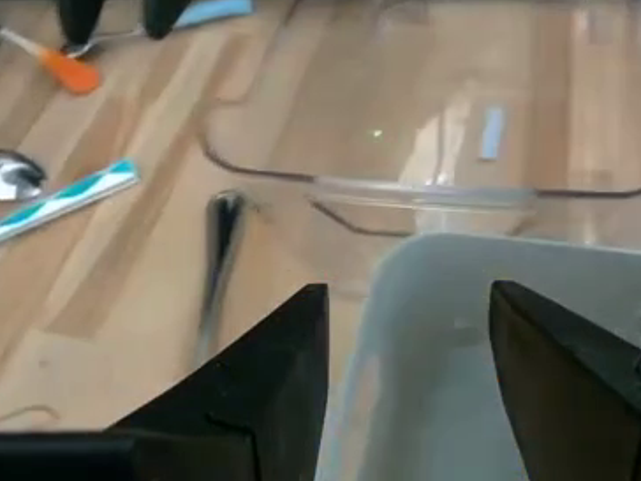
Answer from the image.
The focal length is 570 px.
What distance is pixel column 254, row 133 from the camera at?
Approximately 13.9 inches.
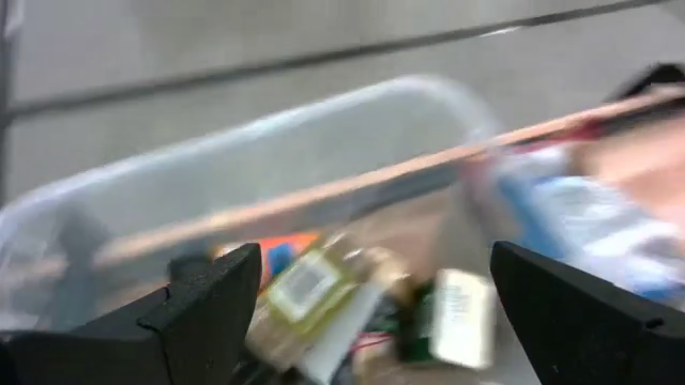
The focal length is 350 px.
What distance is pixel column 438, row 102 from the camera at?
Approximately 8.2 inches.
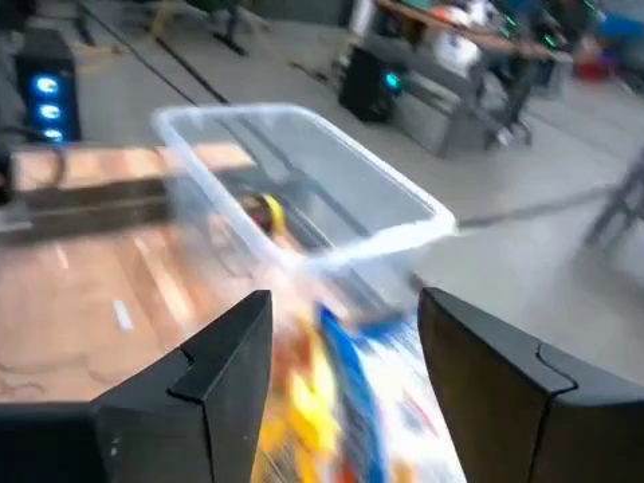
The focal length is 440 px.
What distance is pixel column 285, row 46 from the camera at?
Approximately 179.7 inches.
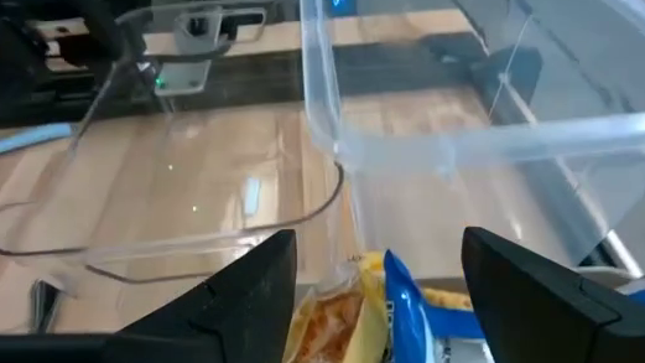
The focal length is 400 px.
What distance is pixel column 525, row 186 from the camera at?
Approximately 12.4 inches.
